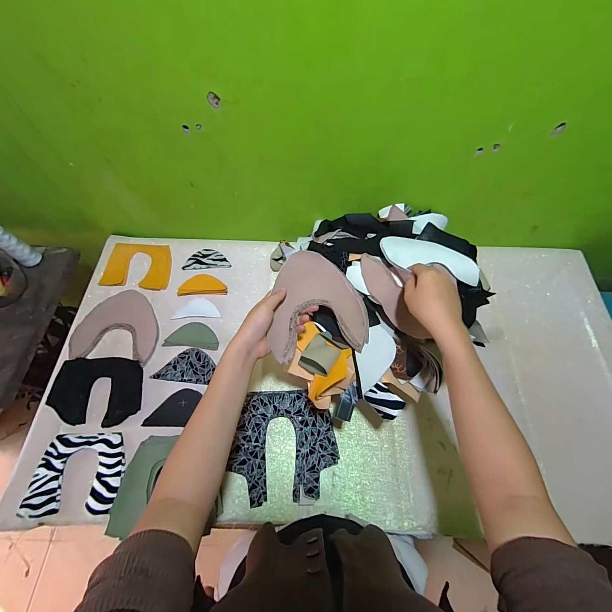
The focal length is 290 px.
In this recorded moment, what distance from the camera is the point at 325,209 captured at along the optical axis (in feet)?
2.151

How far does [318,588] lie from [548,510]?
234mm

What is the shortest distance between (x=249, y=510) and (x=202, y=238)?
59.7 centimetres

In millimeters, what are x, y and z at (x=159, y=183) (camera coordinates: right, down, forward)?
(-302, -251, 602)

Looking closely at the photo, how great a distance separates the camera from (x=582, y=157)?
1.751 feet

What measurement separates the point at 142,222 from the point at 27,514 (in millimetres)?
595

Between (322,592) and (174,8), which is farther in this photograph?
(174,8)

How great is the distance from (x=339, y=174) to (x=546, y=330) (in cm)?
56.0

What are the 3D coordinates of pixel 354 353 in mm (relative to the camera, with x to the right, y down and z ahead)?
(79, 78, 477)

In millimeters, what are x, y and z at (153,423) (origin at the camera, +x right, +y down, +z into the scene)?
(-295, 228, 566)

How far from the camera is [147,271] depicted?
707 millimetres

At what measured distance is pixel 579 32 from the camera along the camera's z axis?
0.371 m

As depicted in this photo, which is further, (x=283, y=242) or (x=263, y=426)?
(x=283, y=242)

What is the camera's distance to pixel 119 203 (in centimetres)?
66.3

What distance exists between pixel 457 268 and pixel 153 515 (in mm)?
538

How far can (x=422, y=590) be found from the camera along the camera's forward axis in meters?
0.424

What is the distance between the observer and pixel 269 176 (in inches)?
23.11

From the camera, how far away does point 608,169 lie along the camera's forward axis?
551mm

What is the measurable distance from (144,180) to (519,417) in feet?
2.887

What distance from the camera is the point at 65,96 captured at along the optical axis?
46.1cm

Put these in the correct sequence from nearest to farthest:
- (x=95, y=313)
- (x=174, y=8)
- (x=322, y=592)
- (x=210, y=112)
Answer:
(x=322, y=592), (x=174, y=8), (x=210, y=112), (x=95, y=313)

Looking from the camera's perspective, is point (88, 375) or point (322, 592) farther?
point (88, 375)

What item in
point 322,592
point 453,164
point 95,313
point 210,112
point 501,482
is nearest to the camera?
point 322,592
